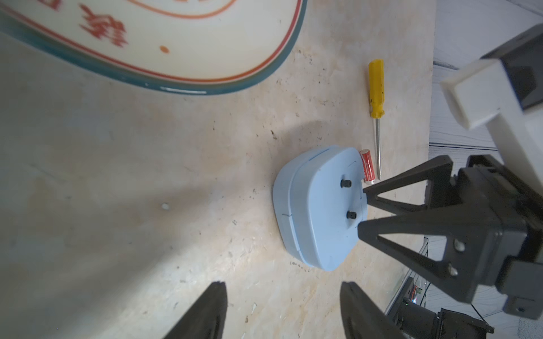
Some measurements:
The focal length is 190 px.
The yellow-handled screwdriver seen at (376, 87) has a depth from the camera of 248mm.
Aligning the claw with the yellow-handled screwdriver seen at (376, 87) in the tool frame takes 128mm to the right and 76mm up.
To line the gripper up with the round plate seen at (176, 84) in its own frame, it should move 45mm to the left and 85mm up.
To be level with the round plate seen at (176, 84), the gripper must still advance 31mm.
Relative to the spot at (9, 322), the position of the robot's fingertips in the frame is higher.
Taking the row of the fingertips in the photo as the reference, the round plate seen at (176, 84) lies above it.
